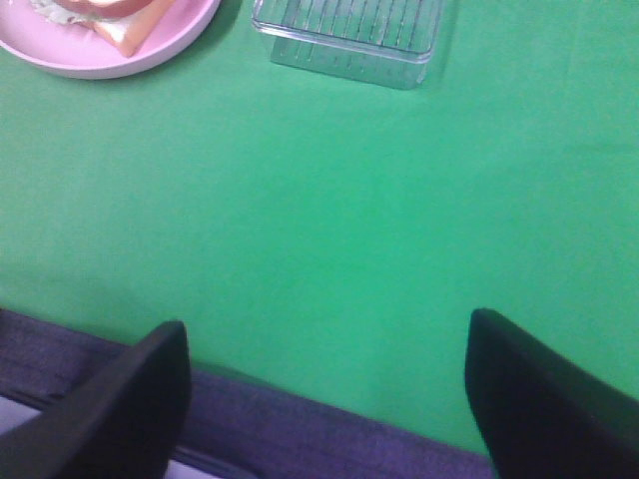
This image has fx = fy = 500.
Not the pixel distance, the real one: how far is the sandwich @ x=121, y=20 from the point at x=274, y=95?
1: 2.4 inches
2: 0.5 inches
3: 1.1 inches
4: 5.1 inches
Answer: 4: 5.1 inches
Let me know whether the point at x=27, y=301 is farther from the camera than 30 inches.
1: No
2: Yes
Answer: 1: No
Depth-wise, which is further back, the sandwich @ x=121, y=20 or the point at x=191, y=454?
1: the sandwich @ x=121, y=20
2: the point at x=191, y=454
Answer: 1: the sandwich @ x=121, y=20
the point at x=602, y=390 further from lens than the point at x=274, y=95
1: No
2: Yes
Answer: 1: No
